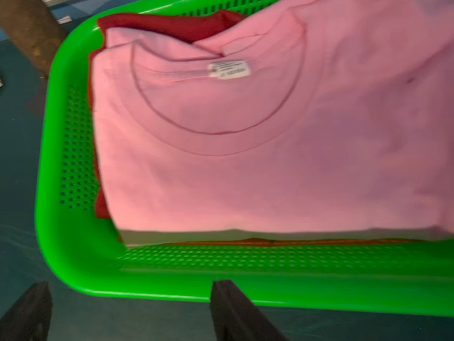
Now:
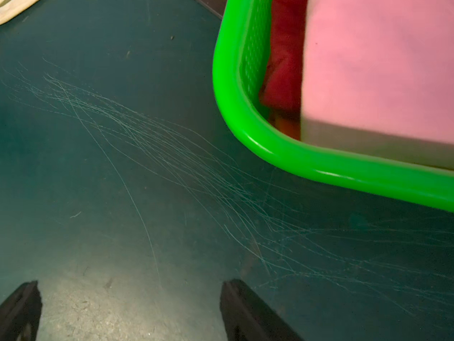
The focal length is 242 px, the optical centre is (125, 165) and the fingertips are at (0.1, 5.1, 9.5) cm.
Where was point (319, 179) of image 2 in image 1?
[116, 296]
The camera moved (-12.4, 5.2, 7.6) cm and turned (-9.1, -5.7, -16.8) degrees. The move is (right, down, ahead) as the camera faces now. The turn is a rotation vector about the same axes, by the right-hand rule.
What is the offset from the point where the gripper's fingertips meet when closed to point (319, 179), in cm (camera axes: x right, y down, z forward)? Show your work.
Same point in image 1: (116, 296)
Lens distortion: small
Without the rotation = (116, 296) rotated by (9.1, 5.7, 16.8) degrees = (110, 246)
Parallax in x = 110 - 319 = -209 px
Pixels from centre = 110 - 125 = -15 px
Depth = (focal length × move right - pixels from centre × move ahead) / parallax = (242 × (-12.4) - (-15) × 7.6) / (-209) = (-3000.8 - (-114)) / (-209) = -2886.8 / (-209) = 13.8 cm
Right of the camera = (x - centre x) × depth / focal length = (319 - 125) × 13.8 / 242 = 11.1 cm
Down from the camera = (y - centre y) × depth / focal length = (179 - 165) × 13.8 / 242 = 0.8 cm
From the fingertips = (right, down, depth) - fingertips = (11.1, 0.8, 13.8) - (0.1, 5.1, 9.5) = (11.0, -4.3, 4.3) cm
Would closing now pinch that exact spot? no
